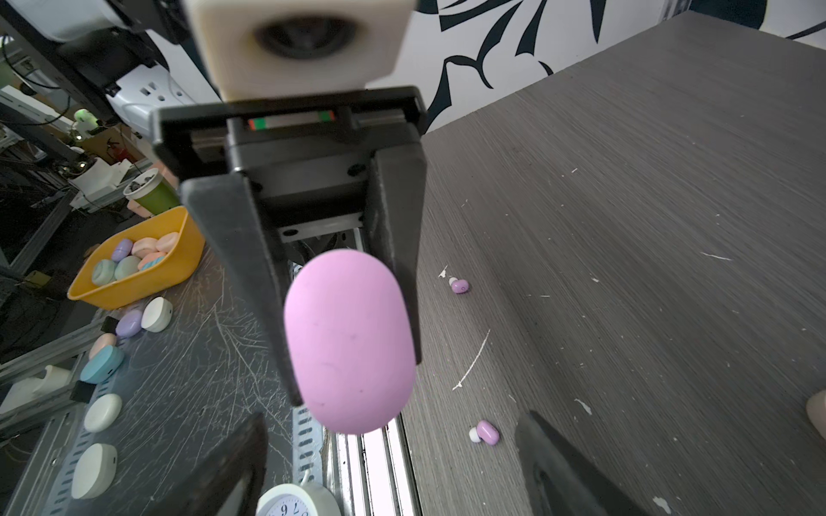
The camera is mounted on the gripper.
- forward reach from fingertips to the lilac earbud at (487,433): 11.6 cm
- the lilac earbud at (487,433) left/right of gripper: Right
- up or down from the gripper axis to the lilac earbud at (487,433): Down
